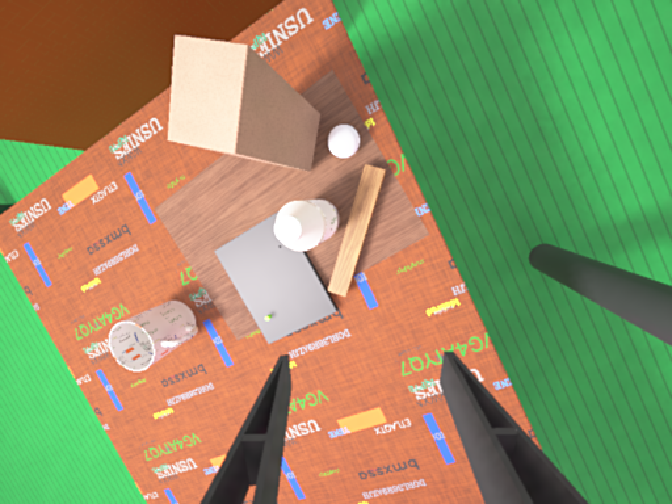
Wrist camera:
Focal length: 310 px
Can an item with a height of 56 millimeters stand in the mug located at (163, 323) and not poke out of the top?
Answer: Yes
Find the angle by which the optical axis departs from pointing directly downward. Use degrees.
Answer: 16°
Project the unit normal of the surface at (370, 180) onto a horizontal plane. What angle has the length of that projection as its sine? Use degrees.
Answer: 0°
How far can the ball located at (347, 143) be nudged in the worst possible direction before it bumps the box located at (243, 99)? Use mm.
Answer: 25 millimeters
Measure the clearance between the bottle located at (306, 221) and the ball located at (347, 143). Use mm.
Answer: 65 millimeters
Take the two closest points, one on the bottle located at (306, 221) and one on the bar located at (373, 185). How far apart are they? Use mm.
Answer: 15 millimeters
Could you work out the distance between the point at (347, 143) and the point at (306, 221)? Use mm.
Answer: 127 millimeters
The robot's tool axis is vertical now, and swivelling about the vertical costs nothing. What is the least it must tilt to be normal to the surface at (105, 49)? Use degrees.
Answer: 90°
